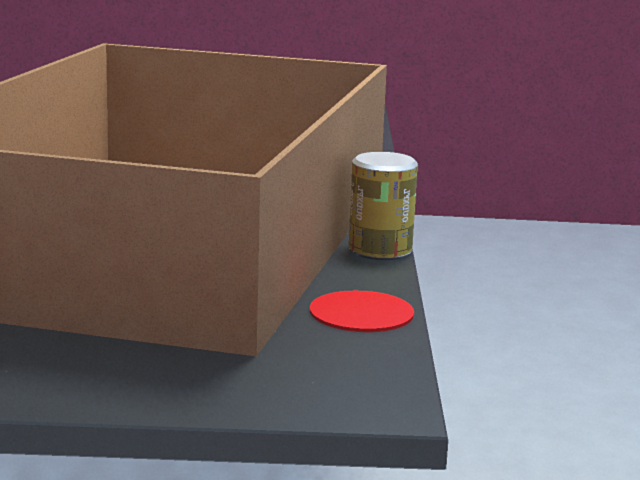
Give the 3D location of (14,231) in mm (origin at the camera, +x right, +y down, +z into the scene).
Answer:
(-285, -8, 1169)

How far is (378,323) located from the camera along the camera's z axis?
1.23 m

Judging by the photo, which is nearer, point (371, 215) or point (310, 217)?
point (310, 217)

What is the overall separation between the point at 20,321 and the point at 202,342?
183 mm

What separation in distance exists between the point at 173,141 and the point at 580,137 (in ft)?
8.63

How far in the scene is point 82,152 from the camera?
1689mm

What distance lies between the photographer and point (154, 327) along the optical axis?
1.16m

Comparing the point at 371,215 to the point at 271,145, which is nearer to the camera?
the point at 371,215

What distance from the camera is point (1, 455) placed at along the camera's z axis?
8.332 ft

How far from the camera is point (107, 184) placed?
1.13 metres

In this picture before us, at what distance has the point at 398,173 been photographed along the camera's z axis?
1387mm

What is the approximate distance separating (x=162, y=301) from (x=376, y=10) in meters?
3.02

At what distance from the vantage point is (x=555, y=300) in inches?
138.19

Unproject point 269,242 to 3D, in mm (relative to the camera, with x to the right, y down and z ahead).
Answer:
(-46, 2, 1150)

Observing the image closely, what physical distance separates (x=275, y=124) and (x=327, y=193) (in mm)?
354

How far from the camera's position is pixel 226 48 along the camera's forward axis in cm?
411.0

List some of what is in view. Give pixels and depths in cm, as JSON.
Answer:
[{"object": "can", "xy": [382, 205], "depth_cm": 139.6}]

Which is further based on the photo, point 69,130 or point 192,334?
point 69,130
